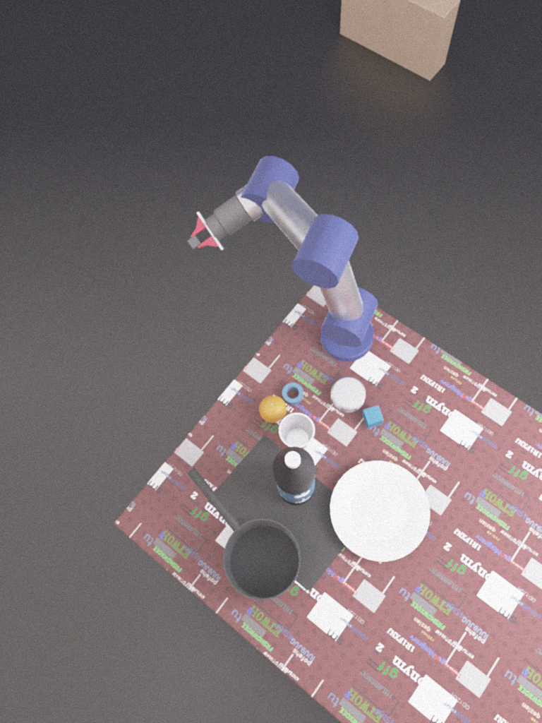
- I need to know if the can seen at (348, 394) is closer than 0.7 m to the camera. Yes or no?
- No
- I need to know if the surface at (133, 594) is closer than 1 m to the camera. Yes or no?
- No
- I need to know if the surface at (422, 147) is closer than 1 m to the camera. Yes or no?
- No
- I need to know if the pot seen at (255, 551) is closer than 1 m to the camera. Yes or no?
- No
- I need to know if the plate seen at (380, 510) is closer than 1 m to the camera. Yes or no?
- No
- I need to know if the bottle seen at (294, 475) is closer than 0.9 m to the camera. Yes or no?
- No
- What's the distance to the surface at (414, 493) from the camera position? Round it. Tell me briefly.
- 1.5 m from the camera.
